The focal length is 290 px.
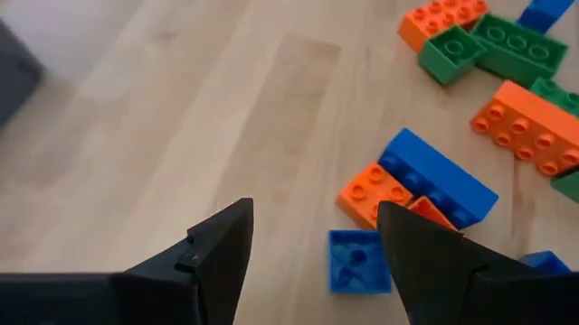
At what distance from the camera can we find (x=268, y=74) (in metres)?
0.236

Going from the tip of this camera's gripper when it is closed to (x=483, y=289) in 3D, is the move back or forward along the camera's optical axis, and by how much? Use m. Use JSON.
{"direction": "back", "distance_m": 0.053}

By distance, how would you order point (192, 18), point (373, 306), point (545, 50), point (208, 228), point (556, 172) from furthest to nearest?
point (192, 18) > point (545, 50) > point (556, 172) > point (373, 306) > point (208, 228)

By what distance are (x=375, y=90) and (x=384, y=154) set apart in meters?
0.069

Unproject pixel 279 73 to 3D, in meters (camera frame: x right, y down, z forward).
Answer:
(-0.010, -0.074, 0.236)

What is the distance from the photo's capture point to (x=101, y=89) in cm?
23.5

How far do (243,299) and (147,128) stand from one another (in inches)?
5.57

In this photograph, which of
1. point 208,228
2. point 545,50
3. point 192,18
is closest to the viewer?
point 208,228

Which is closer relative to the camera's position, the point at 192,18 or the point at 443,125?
the point at 443,125

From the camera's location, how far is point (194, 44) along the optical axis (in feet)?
0.827

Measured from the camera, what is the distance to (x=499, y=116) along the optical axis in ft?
0.626

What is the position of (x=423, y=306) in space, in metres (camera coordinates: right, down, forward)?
(0.035, 0.038, 0.078)

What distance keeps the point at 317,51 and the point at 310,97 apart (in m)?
0.048

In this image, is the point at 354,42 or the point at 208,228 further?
the point at 354,42

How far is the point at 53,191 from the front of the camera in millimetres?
200

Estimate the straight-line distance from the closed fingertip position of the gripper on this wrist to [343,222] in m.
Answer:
0.081

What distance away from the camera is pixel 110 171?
0.672ft

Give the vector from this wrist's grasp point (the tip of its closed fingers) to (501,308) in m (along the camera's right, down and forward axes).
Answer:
(0.028, 0.007, -0.057)

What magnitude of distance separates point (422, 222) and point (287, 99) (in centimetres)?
16.3

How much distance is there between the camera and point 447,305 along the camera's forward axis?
0.222 ft

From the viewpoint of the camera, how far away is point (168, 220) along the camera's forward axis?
0.621 feet

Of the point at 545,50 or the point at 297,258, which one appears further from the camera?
the point at 545,50

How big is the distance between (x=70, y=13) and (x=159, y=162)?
191 mm

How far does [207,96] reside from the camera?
0.230 metres

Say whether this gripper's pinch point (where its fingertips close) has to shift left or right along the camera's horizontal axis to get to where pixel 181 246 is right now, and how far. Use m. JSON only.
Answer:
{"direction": "left", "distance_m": 0.036}

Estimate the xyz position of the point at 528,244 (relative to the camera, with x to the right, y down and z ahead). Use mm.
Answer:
(145, 48, 177)

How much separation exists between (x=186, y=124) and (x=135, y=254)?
96 millimetres
